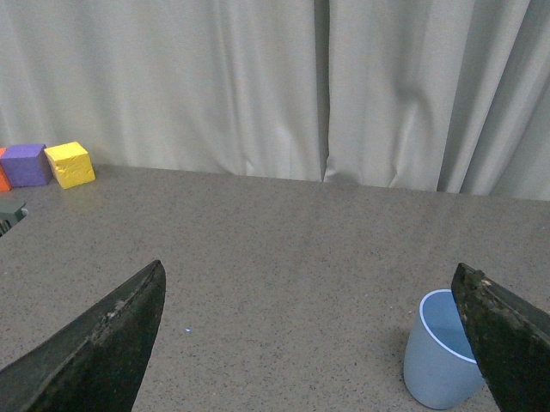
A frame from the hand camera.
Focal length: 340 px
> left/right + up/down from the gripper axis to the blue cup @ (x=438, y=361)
Right: 12.9 cm / down: 18.8 cm.
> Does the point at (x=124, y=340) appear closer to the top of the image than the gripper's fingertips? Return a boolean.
False.
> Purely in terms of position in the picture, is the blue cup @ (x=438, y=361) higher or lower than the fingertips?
Lower.
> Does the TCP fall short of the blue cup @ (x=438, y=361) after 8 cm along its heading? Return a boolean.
True
